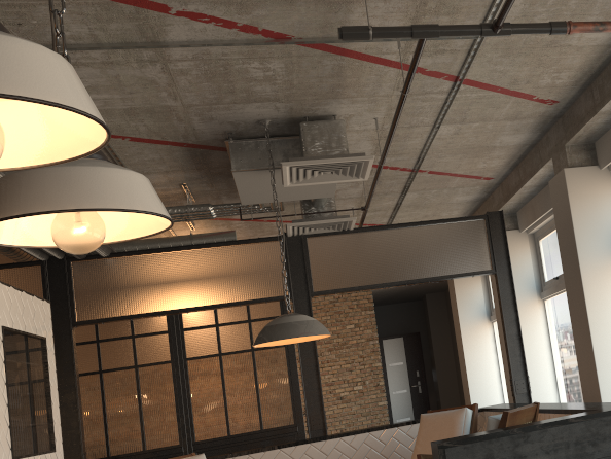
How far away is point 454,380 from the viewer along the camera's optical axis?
48.2 ft

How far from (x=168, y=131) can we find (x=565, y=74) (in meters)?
2.74

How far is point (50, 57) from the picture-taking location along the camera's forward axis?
135 centimetres

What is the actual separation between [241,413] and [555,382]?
10.8 ft

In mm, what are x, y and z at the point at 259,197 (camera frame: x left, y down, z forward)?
(340, -265, 7590)

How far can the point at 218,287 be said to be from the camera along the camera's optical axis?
8.58 metres

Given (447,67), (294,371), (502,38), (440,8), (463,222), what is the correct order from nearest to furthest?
(440,8), (502,38), (447,67), (463,222), (294,371)

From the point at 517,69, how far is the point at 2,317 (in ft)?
11.2

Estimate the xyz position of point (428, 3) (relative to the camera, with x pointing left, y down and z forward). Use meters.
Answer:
(-0.63, -1.20, 4.63)

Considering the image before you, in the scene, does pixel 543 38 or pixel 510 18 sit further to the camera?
pixel 543 38

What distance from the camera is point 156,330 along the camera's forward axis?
956 cm

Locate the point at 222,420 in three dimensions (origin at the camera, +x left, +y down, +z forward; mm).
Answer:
(774, 1933, 9381)

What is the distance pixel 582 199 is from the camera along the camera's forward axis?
6700mm

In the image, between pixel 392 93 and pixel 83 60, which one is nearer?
pixel 83 60

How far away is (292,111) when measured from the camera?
20.5 feet

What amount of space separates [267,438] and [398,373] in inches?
260

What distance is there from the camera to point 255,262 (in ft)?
28.3

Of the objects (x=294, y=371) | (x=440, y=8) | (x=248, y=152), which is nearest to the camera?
(x=440, y=8)

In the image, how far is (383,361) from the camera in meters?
15.7

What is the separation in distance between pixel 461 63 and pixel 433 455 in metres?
2.51

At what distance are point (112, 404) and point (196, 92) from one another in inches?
181

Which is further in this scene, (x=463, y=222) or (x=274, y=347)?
(x=274, y=347)

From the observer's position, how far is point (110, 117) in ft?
20.2
